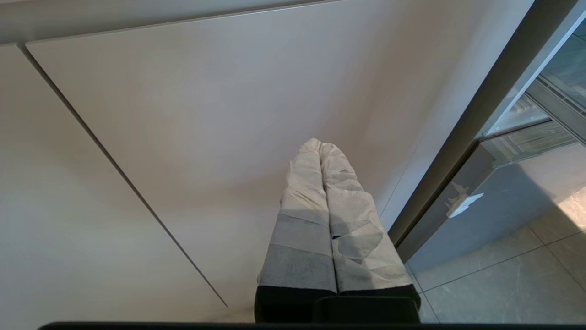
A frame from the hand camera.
Operator: Find the distance between the beige cabinet door located at (183, 114) and the camera. Round it.
Robot: 30 cm
Operator: The spot at pixel (499, 93) is how far from the camera? Round it.
Robot: 44 cm
Operator: The spot at pixel (349, 15) vs the spot at pixel (372, 104), which is nearer the lens?
Robot: the spot at pixel (349, 15)
Operator: Estimate the distance from the camera to the spot at pixel (138, 160). Round it.
Robot: 34 cm
Operator: What is the distance between the camera and the spot at pixel (564, 143)? Round it.
Robot: 52 cm
